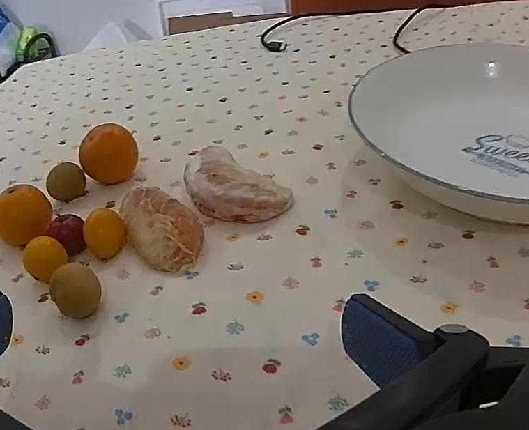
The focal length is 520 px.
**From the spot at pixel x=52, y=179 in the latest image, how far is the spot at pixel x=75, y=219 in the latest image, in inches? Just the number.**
2.3

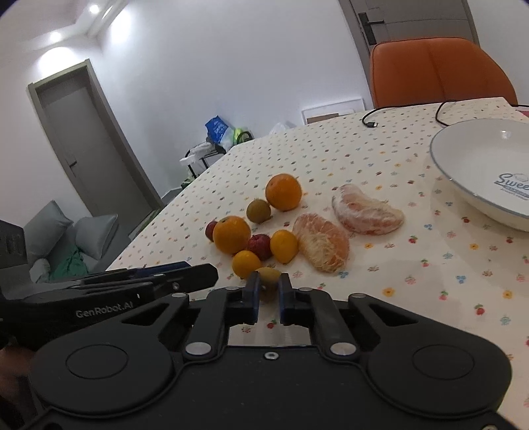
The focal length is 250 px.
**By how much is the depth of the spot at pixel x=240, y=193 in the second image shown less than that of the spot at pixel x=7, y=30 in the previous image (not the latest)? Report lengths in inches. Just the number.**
53.4

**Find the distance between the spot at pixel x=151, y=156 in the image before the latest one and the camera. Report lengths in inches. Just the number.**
14.4

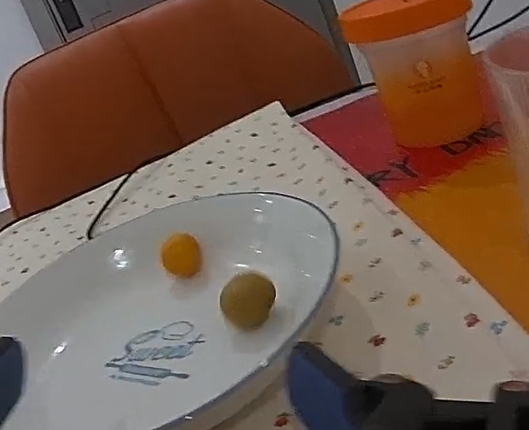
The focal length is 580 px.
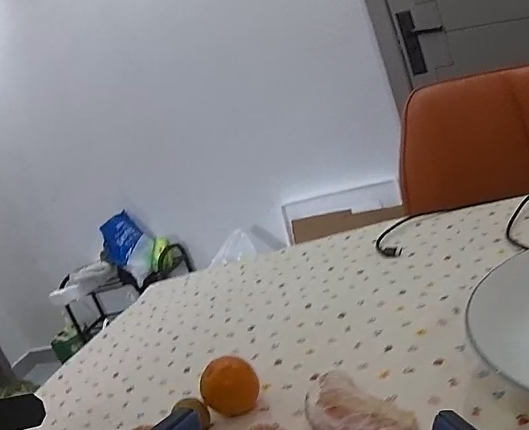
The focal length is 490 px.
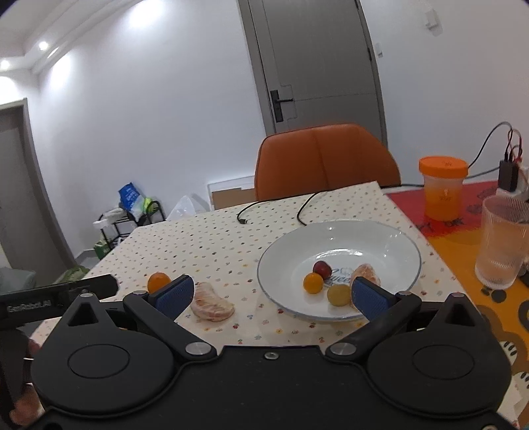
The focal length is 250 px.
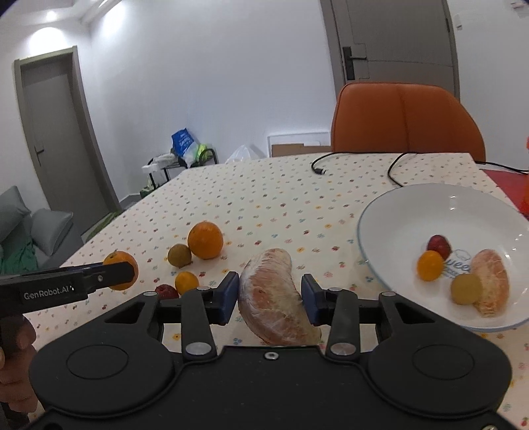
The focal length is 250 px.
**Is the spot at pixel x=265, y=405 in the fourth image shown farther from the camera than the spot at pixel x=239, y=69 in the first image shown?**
no

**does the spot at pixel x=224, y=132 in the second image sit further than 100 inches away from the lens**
no

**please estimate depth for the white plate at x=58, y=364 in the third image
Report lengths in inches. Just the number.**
11.7

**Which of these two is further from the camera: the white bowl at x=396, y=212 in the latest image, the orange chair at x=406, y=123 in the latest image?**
orange chair

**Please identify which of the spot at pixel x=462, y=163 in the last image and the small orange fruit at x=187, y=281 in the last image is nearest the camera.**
small orange fruit at x=187, y=281 in the last image

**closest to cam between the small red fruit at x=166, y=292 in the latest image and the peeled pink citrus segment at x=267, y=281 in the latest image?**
peeled pink citrus segment

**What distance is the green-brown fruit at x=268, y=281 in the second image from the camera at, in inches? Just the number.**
5.7

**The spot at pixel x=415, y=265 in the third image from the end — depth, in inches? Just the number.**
17.5

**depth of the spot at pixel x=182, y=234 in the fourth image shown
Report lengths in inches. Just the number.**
81.3

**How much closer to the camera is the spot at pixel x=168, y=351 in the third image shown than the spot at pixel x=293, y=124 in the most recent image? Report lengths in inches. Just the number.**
53.1

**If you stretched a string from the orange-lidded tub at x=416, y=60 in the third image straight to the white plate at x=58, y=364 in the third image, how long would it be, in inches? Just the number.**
11.8

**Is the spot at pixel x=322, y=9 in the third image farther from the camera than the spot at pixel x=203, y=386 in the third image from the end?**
yes

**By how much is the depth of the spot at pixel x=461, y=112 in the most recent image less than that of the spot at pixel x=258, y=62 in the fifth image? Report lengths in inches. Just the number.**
38.3

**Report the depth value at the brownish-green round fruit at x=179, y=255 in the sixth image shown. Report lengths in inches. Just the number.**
10.0

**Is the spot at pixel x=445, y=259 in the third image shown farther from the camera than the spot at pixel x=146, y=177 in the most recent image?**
no

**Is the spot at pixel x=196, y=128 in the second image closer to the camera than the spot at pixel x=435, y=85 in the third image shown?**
no

